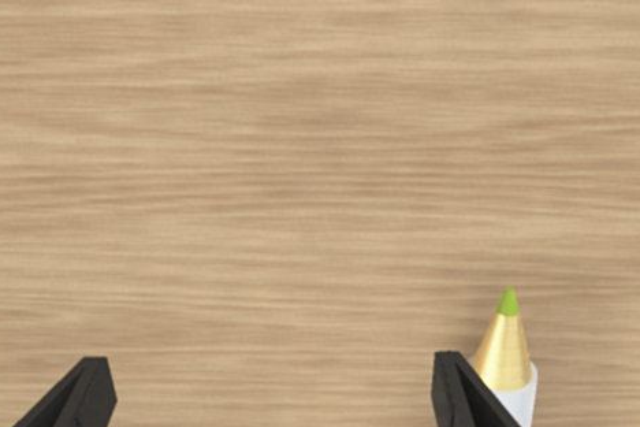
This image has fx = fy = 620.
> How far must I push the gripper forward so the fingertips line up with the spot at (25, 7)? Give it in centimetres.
3.4 cm
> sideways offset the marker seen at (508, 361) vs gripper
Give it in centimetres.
5.1 cm right
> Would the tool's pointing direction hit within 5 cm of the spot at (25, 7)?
No
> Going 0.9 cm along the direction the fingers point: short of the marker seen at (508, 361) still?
Yes
